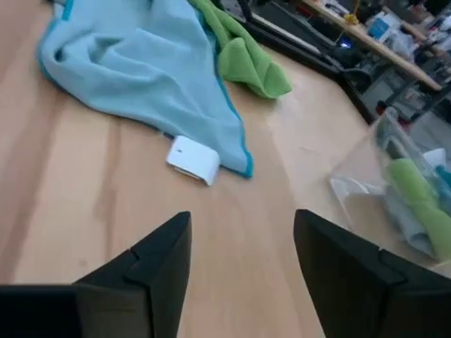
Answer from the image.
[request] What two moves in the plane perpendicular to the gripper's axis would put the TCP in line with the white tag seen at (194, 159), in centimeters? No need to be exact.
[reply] 3 centimeters to the left / 3 centimeters down
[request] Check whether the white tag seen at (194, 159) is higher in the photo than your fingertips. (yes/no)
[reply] yes
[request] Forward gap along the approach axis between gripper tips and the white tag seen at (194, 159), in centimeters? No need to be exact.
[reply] 16 centimeters
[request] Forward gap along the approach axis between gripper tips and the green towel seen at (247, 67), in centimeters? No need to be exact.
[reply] 34 centimeters
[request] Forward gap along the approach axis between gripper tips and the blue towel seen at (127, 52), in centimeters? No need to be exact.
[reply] 23 centimeters
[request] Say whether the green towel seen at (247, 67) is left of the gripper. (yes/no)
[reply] no
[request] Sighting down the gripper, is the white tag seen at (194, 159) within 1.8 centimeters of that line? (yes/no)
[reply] no
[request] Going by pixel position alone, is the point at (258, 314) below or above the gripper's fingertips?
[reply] below
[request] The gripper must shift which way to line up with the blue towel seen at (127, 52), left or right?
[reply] left
